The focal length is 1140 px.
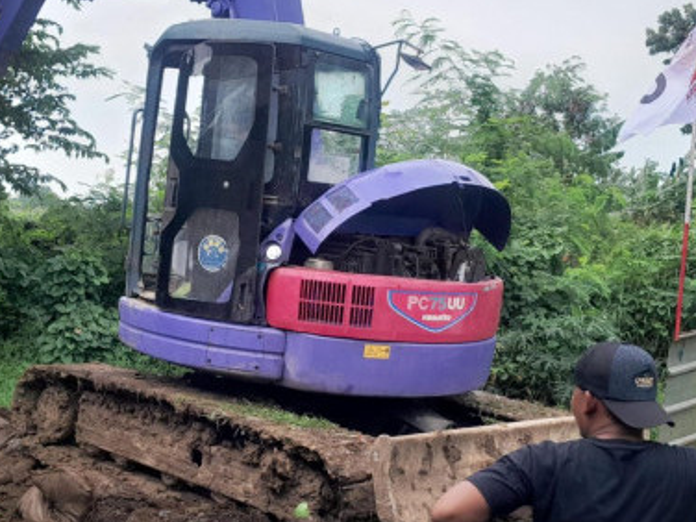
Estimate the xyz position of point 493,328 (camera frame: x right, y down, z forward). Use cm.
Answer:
(94, 44, 728)

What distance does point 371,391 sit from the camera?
22.2 feet

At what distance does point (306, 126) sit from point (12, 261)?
6.03m

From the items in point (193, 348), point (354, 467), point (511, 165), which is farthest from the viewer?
point (511, 165)

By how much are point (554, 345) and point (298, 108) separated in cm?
410

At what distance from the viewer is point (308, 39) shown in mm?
7253

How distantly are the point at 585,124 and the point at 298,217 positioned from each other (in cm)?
1763

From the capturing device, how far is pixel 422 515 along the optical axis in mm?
5940

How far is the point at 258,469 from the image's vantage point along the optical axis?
666cm

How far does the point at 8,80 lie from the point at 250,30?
6.67 m

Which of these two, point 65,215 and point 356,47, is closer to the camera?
point 356,47

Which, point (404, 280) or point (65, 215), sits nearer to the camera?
point (404, 280)

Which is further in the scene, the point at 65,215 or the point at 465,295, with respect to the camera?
the point at 65,215

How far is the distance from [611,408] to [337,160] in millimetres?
4963

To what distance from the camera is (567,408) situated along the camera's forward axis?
9297 mm

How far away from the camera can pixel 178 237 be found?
7.49m

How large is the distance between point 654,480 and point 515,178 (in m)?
9.56

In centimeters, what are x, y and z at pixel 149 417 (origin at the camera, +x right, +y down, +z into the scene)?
(-130, 103, 763)

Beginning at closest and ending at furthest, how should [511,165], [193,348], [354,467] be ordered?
[354,467] → [193,348] → [511,165]

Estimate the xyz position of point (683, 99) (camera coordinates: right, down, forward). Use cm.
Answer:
(273, -132, 911)

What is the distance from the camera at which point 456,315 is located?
6896 mm

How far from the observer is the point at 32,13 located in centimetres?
1166

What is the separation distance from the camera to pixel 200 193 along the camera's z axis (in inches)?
290
